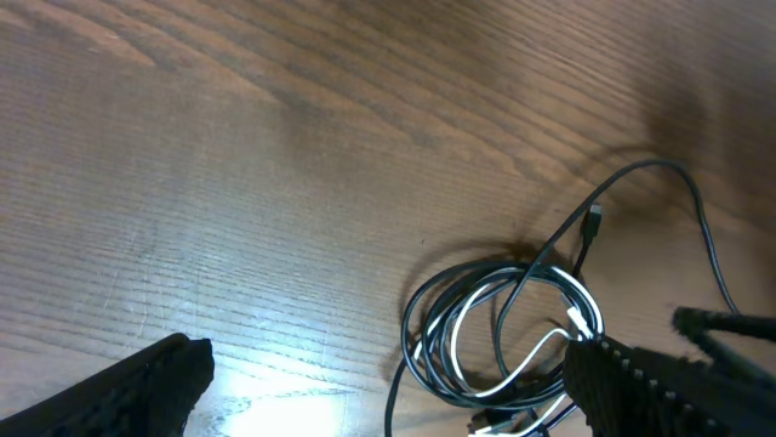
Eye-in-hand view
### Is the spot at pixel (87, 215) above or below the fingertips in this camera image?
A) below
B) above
B)

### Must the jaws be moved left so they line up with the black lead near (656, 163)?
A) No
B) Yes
A)

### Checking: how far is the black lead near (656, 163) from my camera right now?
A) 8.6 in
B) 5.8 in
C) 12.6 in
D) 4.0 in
C)

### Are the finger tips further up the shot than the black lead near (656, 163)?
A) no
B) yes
A)

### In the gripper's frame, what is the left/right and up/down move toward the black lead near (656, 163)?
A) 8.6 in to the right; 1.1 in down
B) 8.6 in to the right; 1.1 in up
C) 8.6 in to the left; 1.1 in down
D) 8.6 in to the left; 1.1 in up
A)

